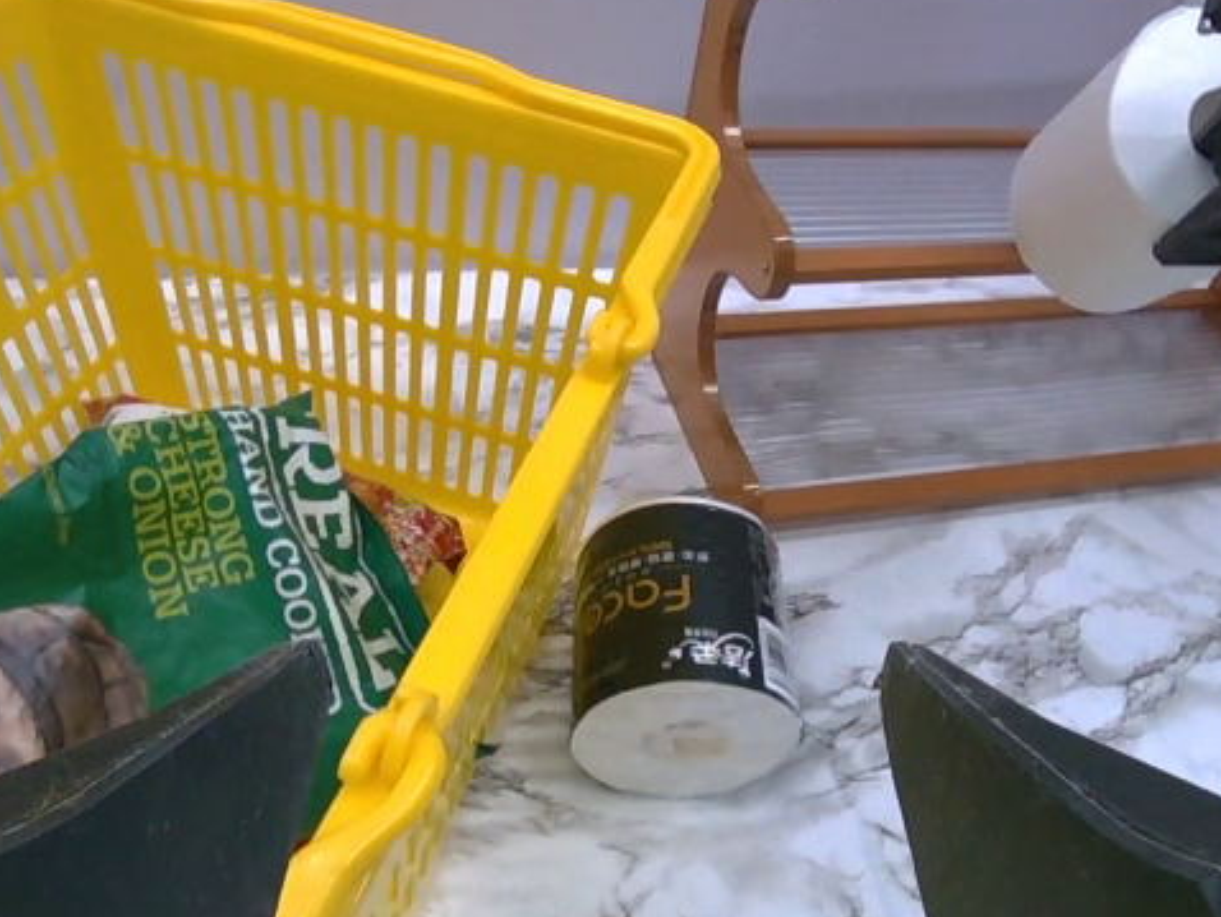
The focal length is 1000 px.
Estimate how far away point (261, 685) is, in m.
0.129
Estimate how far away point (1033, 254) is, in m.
0.510
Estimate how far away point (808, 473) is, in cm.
63.0
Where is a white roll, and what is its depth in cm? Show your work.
Position in the image: (1109, 174)
Opposite edges: (1099, 313), (1151, 23)
Size in the image = √((1151 - 1099)² + (313 - 23)²) = 295 px
True size ≈ 13.1 cm
Distance from the camera = focal length · true size / size in the image = 1000 · 13.1 / 295 = 44.4 cm
